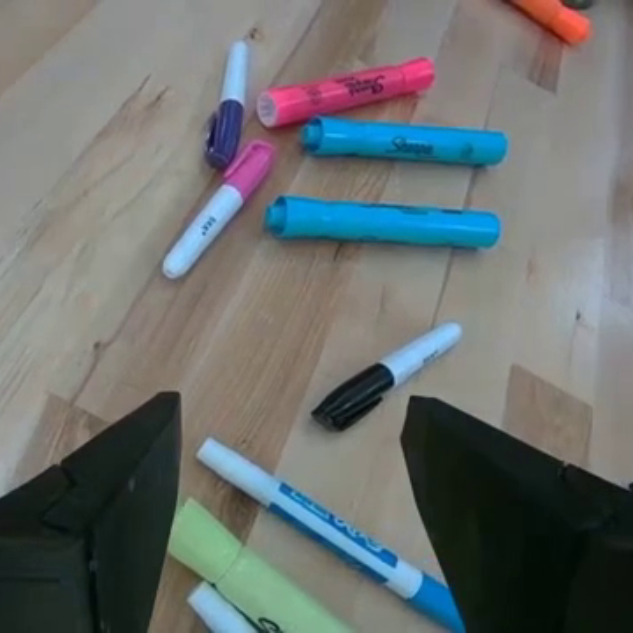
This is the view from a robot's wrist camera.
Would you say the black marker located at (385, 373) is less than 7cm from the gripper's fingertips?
No
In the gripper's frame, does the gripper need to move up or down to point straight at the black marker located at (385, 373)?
Down
